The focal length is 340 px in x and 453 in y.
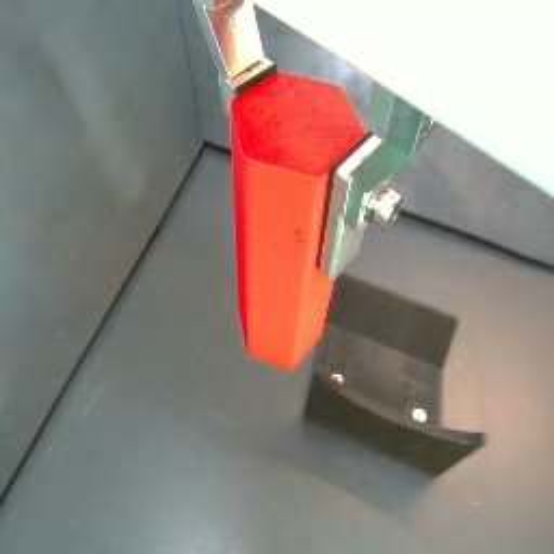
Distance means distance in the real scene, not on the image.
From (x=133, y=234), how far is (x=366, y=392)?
269 mm

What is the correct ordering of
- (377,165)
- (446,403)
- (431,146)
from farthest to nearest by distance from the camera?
(431,146) → (446,403) → (377,165)

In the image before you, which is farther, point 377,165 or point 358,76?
point 358,76

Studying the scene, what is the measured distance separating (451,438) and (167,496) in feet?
0.719

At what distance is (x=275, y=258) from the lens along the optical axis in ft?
0.452

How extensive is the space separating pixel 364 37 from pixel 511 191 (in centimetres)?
38.7

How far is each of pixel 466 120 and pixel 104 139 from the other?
14.28 inches

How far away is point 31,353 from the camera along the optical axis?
0.935 ft

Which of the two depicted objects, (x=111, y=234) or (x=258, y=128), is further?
(x=111, y=234)

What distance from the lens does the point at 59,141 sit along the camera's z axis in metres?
0.316

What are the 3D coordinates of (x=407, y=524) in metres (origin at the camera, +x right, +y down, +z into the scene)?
(0.111, 0.149, 0.271)

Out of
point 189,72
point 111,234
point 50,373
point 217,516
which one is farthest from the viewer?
point 189,72

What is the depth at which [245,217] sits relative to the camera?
13.5cm

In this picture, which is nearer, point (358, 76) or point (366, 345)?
point (366, 345)

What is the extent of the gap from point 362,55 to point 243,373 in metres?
0.270

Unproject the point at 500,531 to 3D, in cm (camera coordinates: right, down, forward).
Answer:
(18.6, 15.3, 27.1)

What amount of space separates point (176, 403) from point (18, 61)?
10.41 inches

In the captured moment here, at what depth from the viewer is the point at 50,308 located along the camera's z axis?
0.982 feet

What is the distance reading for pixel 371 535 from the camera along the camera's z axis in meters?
0.266

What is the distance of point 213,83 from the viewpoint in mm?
441

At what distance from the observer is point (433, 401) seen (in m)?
0.310

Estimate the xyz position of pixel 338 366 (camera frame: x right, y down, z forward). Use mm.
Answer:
(65, 62, 322)

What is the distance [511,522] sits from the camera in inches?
10.81
